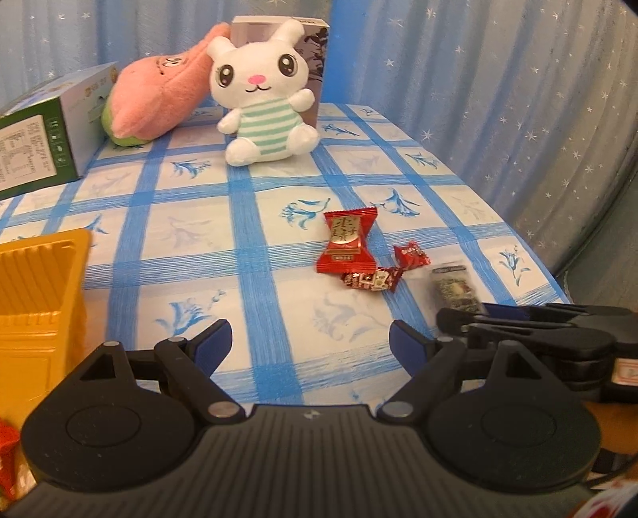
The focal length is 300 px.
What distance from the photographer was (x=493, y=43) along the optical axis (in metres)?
0.450

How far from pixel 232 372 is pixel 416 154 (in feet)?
1.418

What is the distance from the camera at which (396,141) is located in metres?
0.482

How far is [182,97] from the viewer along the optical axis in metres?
0.363

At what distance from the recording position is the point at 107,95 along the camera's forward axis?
37.7cm

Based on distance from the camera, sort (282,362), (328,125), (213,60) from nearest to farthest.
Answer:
(282,362)
(213,60)
(328,125)

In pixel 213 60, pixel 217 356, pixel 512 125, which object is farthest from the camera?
pixel 512 125

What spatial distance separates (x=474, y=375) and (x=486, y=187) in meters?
0.913

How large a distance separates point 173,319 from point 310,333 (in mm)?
107

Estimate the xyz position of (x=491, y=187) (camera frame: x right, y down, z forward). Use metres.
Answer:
(0.572, -0.204, 0.802)

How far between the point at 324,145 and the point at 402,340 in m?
0.372

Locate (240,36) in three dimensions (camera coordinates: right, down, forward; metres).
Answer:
(-0.096, -0.291, 0.318)

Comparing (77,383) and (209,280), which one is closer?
(77,383)

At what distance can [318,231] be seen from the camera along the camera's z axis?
295 mm

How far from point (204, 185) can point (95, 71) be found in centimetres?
33.2

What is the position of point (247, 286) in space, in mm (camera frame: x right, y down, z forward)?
(-52, 29, 240)

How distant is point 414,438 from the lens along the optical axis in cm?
4.9

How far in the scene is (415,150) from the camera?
46.8cm

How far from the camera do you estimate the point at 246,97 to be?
0.313m

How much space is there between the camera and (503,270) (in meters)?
0.292

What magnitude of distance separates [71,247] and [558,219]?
131.0 cm

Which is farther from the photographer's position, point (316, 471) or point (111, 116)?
point (111, 116)
